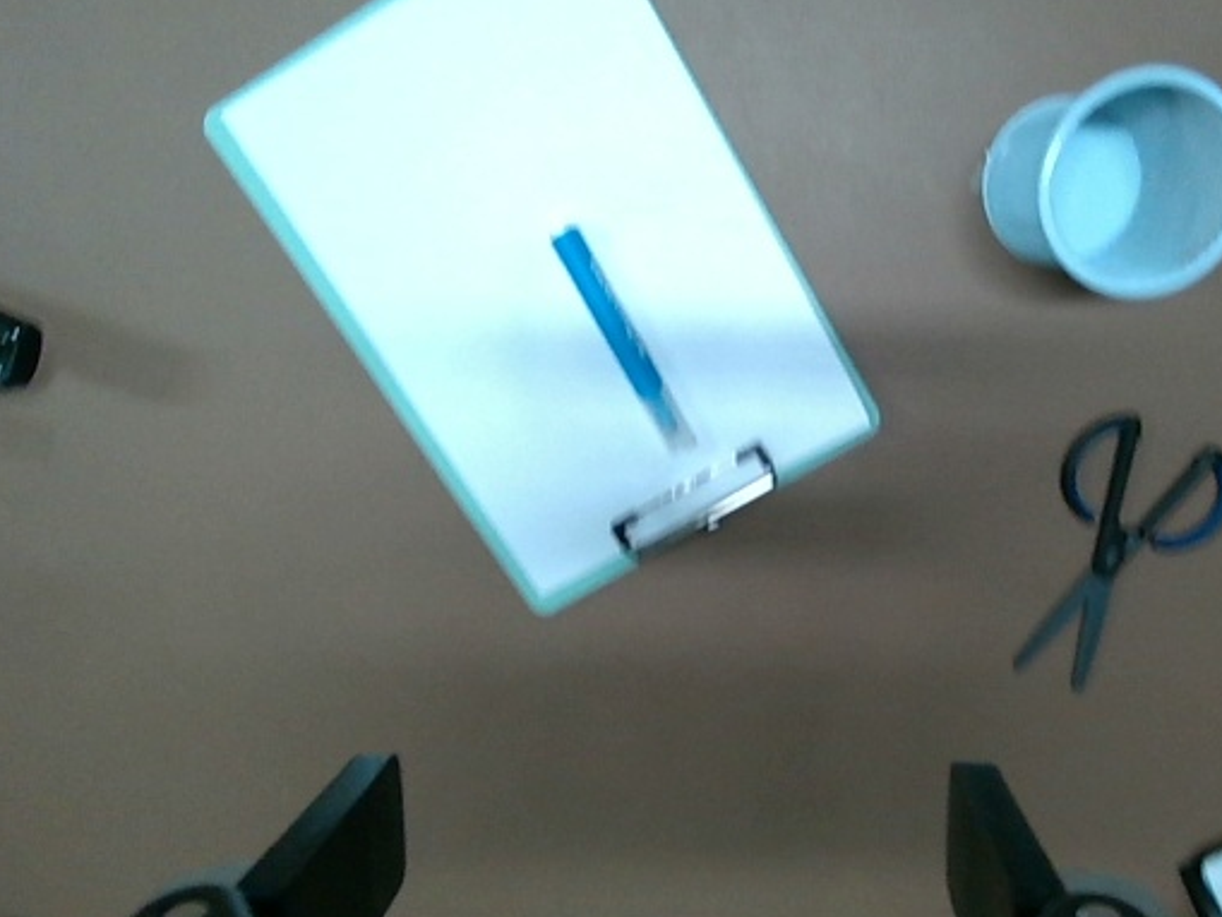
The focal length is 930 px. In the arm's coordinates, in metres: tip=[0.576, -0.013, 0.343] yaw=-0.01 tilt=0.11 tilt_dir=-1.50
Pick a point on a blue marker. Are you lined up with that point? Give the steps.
Blue marker: at (572, 246)
Spot straight below the gripper: (712, 416)
Error right in the image ≈ -0.068 m
Error up in the image ≈ 0.090 m
Image right, in the arm's axes = (cos(yaw), sin(yaw)) = (cos(-0.01), sin(-0.01)) = (1.000, -0.010)
Image up, in the arm's axes = (-sin(yaw), cos(yaw)) = (0.010, 1.000)
Move = error right × image right + error up × image up = -0.068 × (1.000, -0.010) + 0.090 × (0.010, 1.000) = (-0.067, 0.091) m
New position = tip + move = (0.576, -0.013) + (-0.067, 0.091) = (0.509, 0.078) m
Distance to move = √((-0.067)² + 0.091²) = 0.113 m
Lined up (within 0.02 m)? 0.113 ≥ 0.02, so no
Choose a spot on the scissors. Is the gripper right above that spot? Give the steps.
Scissors: at (1119, 538)
Spot straight below the gripper: (712, 416)
Error right in the image ≈ 0.227 m
Error up in the image ≈ -0.073 m
Image right, in the arm's axes = (cos(yaw), sin(yaw)) = (cos(-0.01), sin(-0.01)) = (1.000, -0.010)
Image up, in the arm's axes = (-sin(yaw), cos(yaw)) = (0.010, 1.000)
Move = error right × image right + error up × image up = 0.227 × (1.000, -0.010) + (-0.073) × (0.010, 1.000) = (0.226, -0.075) m
New position = tip + move = (0.576, -0.013) + (0.226, -0.075) = (0.802, -0.088) m
Distance to move = √(0.226² + (-0.075)²) = 0.238 m
Lined up (within 0.02 m)? 0.238 ≥ 0.02, so no
